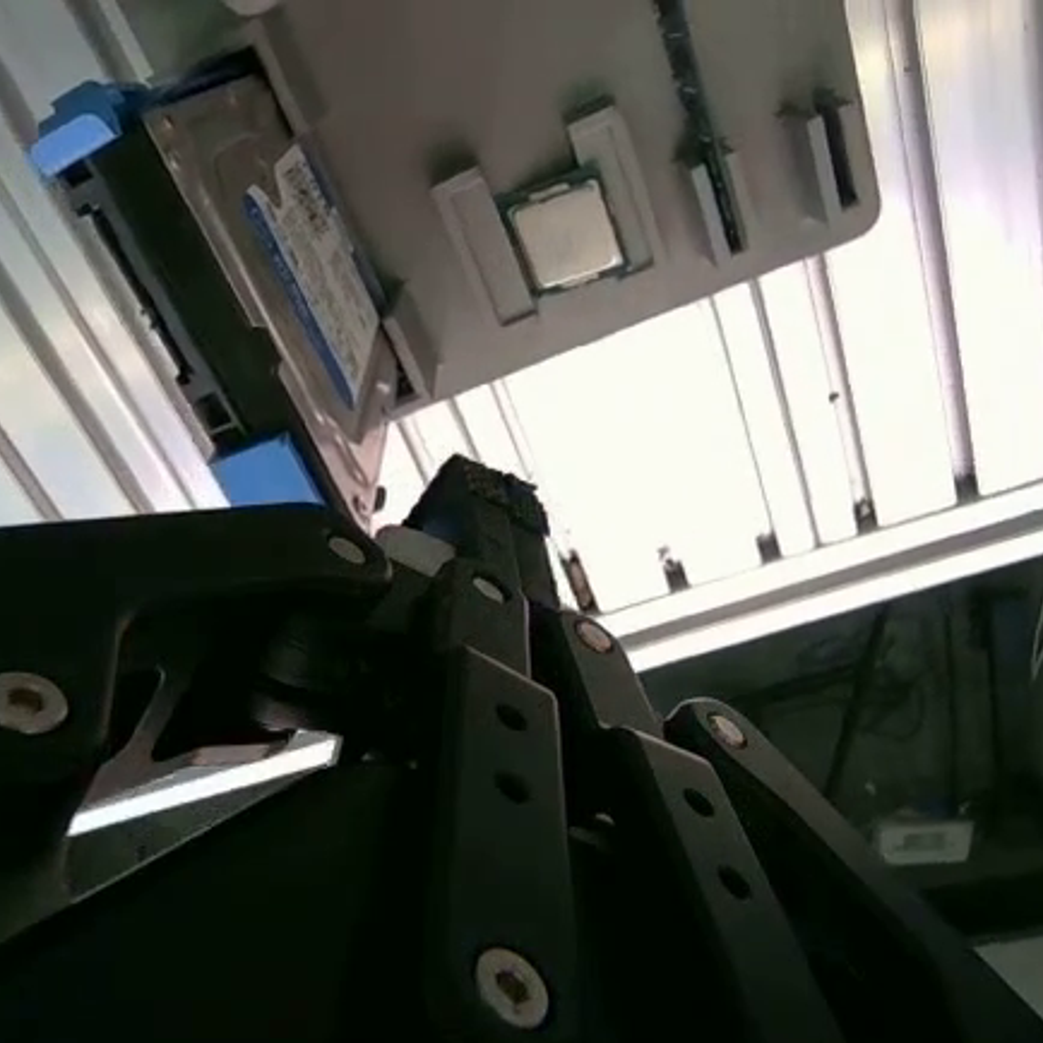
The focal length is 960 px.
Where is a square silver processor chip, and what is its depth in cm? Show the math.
Position in the image: (563, 227)
Edge pixels: (549, 189), (583, 282)
Apparent span = √((583 − 549)² + (282 − 189)²) = 99 px
True span ≈ 3.3 cm
Depth = focal length × true span / apparent span = 960 × 3.3 / 99 = 32.0 cm
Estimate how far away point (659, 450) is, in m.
0.381
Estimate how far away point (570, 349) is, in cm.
35.4
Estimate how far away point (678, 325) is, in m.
0.353
